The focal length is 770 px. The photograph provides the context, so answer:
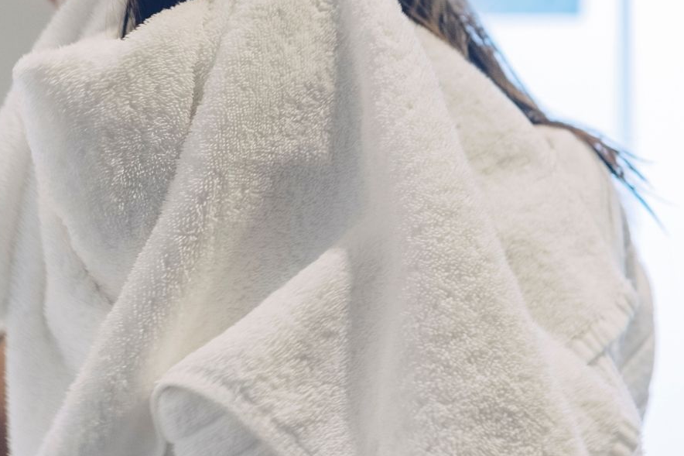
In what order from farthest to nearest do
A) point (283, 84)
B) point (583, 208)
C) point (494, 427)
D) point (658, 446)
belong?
point (658, 446), point (583, 208), point (283, 84), point (494, 427)

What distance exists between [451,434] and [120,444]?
0.12m

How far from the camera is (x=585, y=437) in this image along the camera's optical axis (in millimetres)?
275

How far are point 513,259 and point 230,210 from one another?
0.12 metres

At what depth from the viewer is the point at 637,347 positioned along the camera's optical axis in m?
0.44

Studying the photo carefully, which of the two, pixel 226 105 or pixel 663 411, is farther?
pixel 663 411

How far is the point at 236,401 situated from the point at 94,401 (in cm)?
5

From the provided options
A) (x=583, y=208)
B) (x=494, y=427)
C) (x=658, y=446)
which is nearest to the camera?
(x=494, y=427)

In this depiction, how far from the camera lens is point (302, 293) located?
0.27m

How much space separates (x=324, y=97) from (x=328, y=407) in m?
0.12

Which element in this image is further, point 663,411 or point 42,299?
point 663,411

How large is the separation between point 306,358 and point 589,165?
0.25 m

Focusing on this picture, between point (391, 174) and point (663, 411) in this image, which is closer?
point (391, 174)

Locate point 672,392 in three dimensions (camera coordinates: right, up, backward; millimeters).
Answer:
(461, -228, -1083)

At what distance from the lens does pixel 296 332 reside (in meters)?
0.26

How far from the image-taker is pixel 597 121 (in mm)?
1135

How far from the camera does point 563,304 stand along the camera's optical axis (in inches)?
12.7

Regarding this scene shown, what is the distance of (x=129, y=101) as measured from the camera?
27 cm

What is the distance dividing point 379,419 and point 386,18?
149 mm

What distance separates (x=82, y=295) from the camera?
302mm

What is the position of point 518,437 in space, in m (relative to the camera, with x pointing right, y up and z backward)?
(0.06, -0.07, -0.25)

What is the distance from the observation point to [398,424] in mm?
257

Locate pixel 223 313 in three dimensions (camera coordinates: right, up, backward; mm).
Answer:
(-46, -33, -295)
